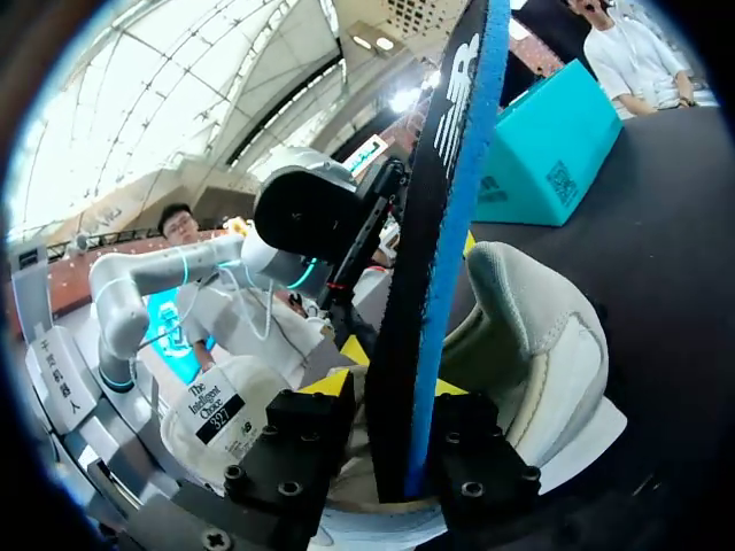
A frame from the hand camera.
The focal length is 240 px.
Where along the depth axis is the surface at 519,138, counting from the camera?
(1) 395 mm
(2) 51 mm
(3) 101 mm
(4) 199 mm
4
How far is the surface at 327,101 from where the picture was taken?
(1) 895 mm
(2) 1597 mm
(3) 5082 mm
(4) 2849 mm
3
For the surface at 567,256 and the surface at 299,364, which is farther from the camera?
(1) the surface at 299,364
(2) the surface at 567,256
1
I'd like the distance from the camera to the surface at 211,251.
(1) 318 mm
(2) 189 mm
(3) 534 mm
3
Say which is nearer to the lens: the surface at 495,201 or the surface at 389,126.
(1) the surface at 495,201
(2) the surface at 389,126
1
